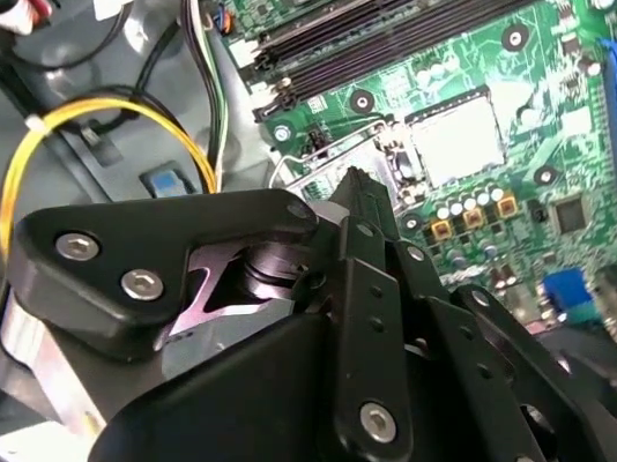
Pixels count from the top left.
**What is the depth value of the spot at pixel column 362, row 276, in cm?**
roughly 10 cm

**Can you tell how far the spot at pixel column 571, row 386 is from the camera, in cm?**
roughly 10 cm

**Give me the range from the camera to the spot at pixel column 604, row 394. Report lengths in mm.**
roughly 198 mm

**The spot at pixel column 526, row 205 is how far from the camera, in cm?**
roughly 25 cm

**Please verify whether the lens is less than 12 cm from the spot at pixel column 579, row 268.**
no

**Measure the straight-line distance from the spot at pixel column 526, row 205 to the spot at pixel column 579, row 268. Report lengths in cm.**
roughly 6 cm

